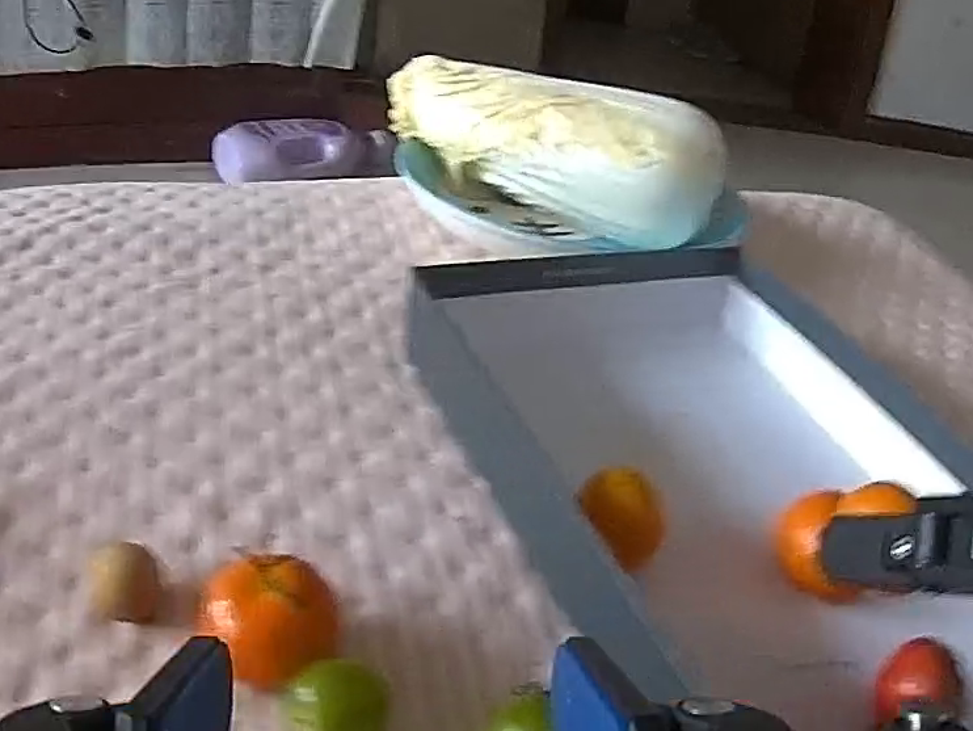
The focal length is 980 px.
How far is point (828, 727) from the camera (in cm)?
27.0
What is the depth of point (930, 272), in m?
0.572
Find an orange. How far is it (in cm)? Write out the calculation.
Location: (268, 605)
Endpoints: (236, 560), (301, 671)
Size in pixels = √((301 − 236)² + (671 − 560)²) = 129 px
Real size ≈ 3.6 cm
Distance = focal length × real size ÷ size in pixels = 980 × 3.6 ÷ 129 = 27.3 cm
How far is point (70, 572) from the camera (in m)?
0.305
